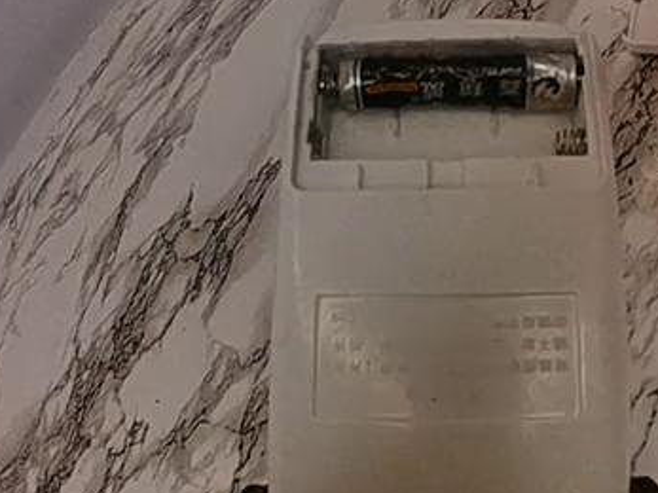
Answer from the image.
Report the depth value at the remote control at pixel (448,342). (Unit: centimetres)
roughly 8.9 cm

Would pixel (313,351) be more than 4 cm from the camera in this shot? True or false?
true

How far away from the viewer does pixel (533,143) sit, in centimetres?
roughly 10.4 cm

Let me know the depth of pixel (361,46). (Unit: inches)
roughly 4.3 in

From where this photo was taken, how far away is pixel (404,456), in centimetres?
roughly 8.6 cm

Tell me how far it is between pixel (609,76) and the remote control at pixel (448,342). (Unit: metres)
roughly 0.131 m

